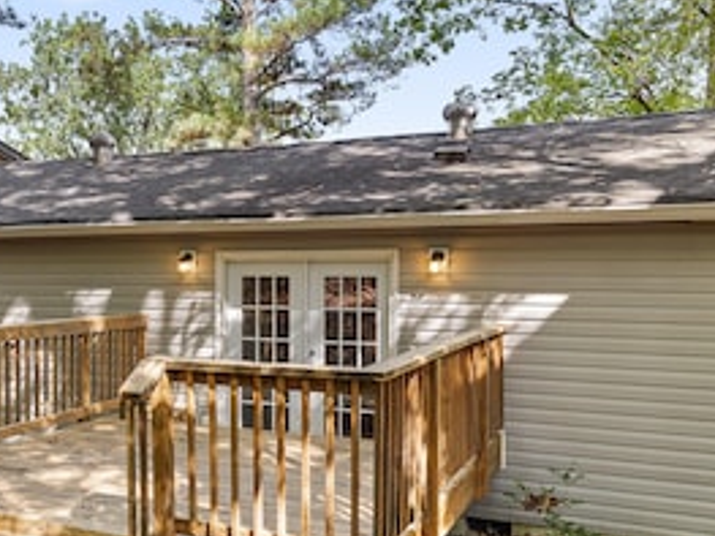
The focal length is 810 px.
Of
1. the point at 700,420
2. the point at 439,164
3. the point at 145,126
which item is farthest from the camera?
the point at 145,126

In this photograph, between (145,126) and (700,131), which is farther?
(145,126)

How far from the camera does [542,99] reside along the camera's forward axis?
16490 mm

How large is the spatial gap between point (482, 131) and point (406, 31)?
8617mm

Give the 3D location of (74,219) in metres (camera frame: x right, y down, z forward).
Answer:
(-2.91, -0.50, 7.99)

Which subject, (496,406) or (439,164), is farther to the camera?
(439,164)

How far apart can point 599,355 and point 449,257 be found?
1418 mm

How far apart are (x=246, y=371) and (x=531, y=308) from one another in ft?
11.0

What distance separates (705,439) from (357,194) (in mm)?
3391

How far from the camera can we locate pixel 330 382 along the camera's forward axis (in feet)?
14.1

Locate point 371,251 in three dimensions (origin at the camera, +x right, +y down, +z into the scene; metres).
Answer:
(0.08, -0.14, 7.39)

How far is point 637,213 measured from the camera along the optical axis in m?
6.40

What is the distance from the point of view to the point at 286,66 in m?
18.1

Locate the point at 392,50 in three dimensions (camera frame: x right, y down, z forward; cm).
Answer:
(65, -470, 1809)

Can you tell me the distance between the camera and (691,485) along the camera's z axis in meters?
6.75

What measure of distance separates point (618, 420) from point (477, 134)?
12.8ft

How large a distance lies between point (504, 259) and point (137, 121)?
19.9 metres

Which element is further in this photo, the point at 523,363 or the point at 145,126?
the point at 145,126

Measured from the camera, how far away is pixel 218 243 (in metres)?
7.79

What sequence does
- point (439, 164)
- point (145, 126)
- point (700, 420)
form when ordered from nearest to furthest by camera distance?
point (700, 420)
point (439, 164)
point (145, 126)

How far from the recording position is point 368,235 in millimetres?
7388

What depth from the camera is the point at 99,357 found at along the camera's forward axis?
25.3 ft

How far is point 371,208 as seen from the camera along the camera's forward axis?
279 inches
